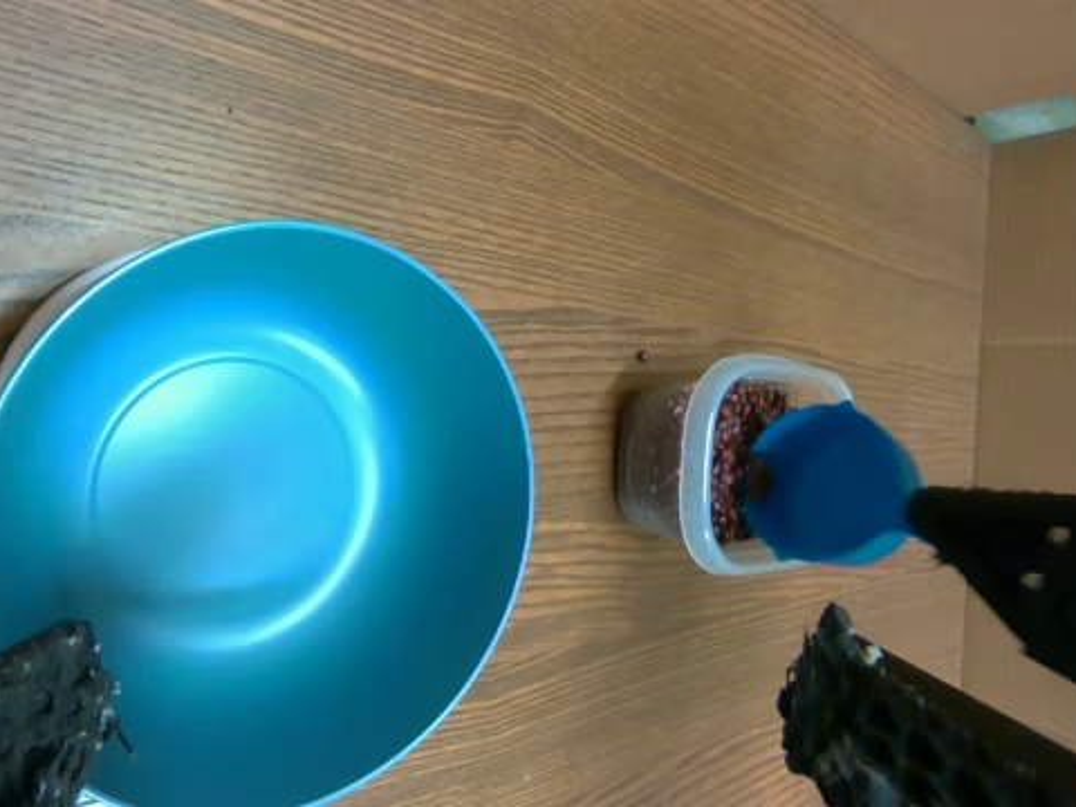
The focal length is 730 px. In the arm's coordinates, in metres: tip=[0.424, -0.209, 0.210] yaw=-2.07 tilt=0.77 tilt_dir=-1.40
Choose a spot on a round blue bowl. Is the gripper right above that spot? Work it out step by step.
Round blue bowl: at (254, 480)
Spot straight below the gripper: (126, 499)
Gap right in the picture ~ 0.043 m
Gap up in the picture ~ 0.004 m
Picture right, in the arm's axes = (cos(yaw), sin(yaw)) = (cos(-2.07), sin(-2.07)) = (-0.479, -0.878)
Picture up, in the arm's axes = (-sin(yaw), cos(yaw)) = (0.878, -0.479)
Move = gap right * picture right + gap up * picture up = 0.043 * (-0.479, -0.878) + 0.004 * (0.878, -0.479) = (-0.017, -0.040) m
New position = tip + move = (0.424, -0.209) + (-0.017, -0.040) = (0.407, -0.249) m
Distance to move = sqrt((-0.017)**2 + (-0.040)**2) = 0.043 m
Lined up (within 0.02 m)? 0.043 >= 0.02, so no
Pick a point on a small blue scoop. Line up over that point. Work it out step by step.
Small blue scoop: at (832, 492)
Spot straight below the gripper: (126, 499)
Gap right in the picture ~ 0.324 m
Gap up in the picture ~ -0.011 m
Picture right, in the arm's axes = (cos(yaw), sin(yaw)) = (cos(-2.07), sin(-2.07)) = (-0.479, -0.878)
Picture up, in the arm's axes = (-sin(yaw), cos(yaw)) = (0.878, -0.479)
Move = gap right * picture right + gap up * picture up = 0.324 * (-0.479, -0.878) + (-0.011) * (0.878, -0.479) = (-0.165, -0.279) m
New position = tip + move = (0.424, -0.209) + (-0.165, -0.279) = (0.259, -0.488) m
Distance to move = sqrt((-0.165)**2 + (-0.279)**2) = 0.324 m
Lined up before the move (within 0.02 m)? 0.324 >= 0.02, so no
